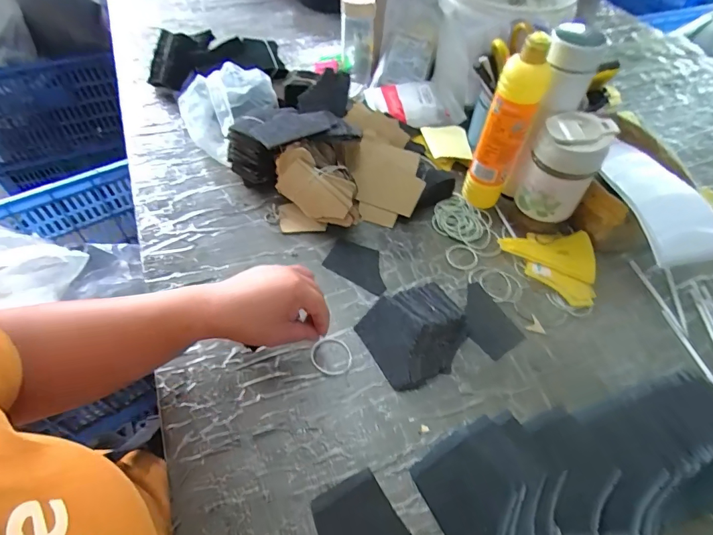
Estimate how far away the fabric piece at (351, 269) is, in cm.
54.2
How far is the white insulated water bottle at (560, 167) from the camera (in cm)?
52.9
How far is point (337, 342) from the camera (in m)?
0.453
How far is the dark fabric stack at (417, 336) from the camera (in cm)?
46.4
